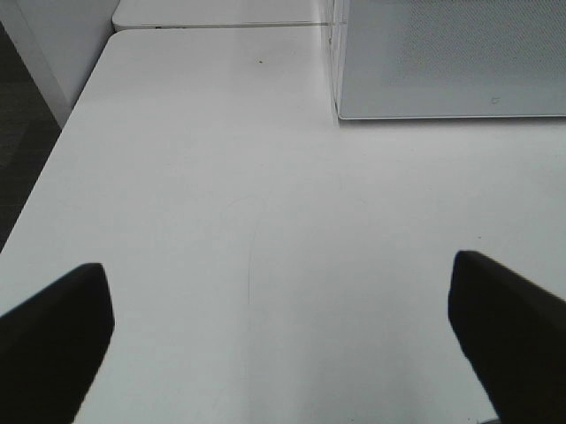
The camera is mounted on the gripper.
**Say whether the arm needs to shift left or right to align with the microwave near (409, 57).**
Right

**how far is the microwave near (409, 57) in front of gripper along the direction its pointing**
37.3 centimetres

